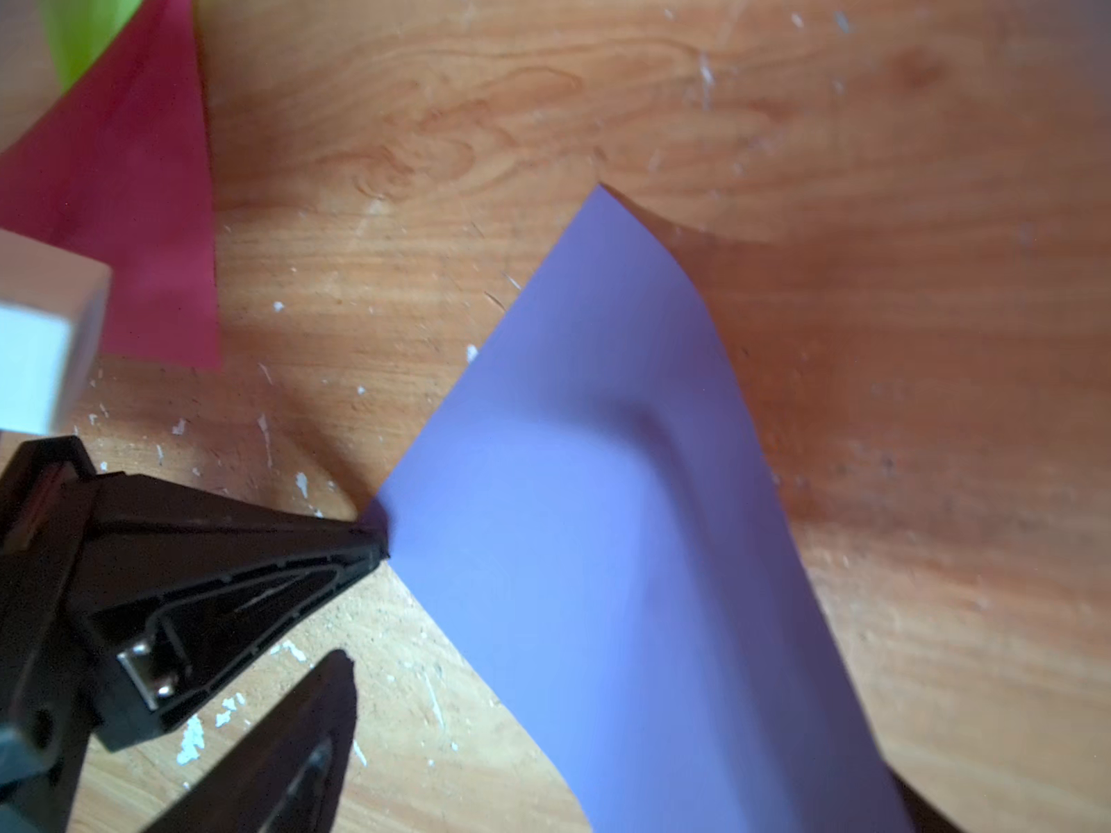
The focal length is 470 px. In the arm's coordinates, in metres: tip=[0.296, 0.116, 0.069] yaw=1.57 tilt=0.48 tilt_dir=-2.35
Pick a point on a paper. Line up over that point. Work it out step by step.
Paper: pixel (589, 539)
Spot straight below the gripper: (611, 557)
Gap right in the picture ≈ -0.007 m
Gap up in the picture ≈ 0.004 m
Picture right, in the arm's axes = (cos(yaw), sin(yaw)) = (cos(1.57), sin(1.57)) = (0.001, 1.000)
Picture up, in the arm's axes = (-sin(yaw), cos(yaw)) = (-1.000, 0.001)
Move = gap right × picture right + gap up × picture up = -0.007 × (0.001, 1.000) + 0.004 × (-1.000, 0.001) = (-0.004, -0.007) m
Target = tip + move = (0.296, 0.116) + (-0.004, -0.007) = (0.292, 0.109) m
Distance to move = √((-0.004)² + (-0.007)²) = 0.008 m
Lined up before the move (within 0.02 m)? 0.008 < 0.02, so yes
